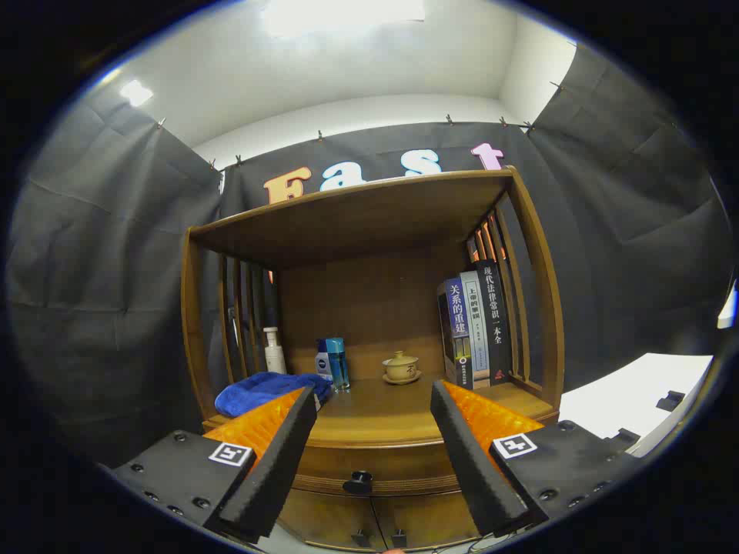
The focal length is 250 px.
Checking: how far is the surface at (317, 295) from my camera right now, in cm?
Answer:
Around 68.7 cm
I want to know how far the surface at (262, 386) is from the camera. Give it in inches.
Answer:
Around 15.9 in
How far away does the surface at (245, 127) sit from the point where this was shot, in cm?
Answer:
Around 170.1 cm
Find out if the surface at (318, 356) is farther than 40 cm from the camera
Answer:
Yes
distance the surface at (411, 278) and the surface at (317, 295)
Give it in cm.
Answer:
Around 26.1 cm
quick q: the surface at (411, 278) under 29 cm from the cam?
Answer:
No
